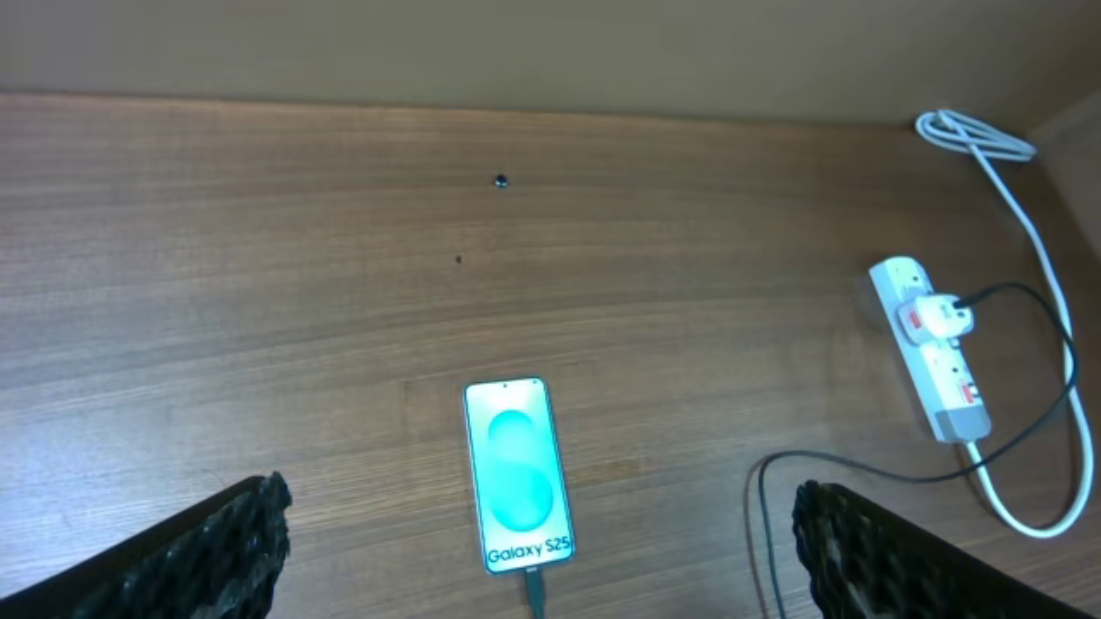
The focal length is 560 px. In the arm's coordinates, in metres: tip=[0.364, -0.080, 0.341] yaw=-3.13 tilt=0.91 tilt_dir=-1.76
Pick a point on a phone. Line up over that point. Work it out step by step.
Phone: pixel (522, 501)
Going straight down, the gripper lands at: (427, 551)
Offset right in the picture ≈ 0.067 m
Offset up in the picture ≈ 0.037 m
Picture right, in the arm's axes = (cos(yaw), sin(yaw)) = (cos(-3.13), sin(-3.13)) = (-1.000, -0.012)
Picture up, in the arm's axes = (-sin(yaw), cos(yaw)) = (0.012, -1.000)
Move = offset right × picture right + offset up × picture up = 0.067 × (-1.000, -0.012) + 0.037 × (0.012, -1.000) = (-0.067, -0.038) m
Target = tip + move = (0.364, -0.080) + (-0.067, -0.038) = (0.297, -0.118) m
Distance to move = √((-0.067)² + (-0.038)²) = 0.077 m
Lined up before the move (within 0.02 m)? 0.077 ≥ 0.02, so no
